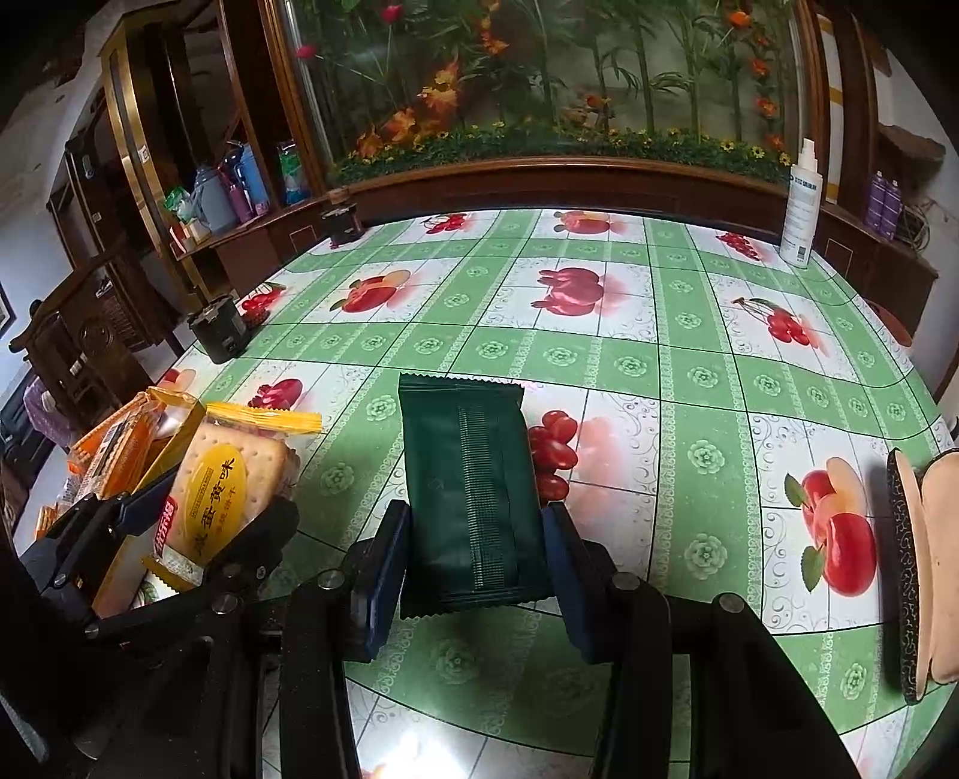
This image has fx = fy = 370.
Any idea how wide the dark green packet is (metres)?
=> 0.044 meters
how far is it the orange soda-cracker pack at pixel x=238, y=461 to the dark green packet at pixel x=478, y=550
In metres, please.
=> 0.113 meters
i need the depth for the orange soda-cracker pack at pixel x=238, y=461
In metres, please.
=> 0.140 meters
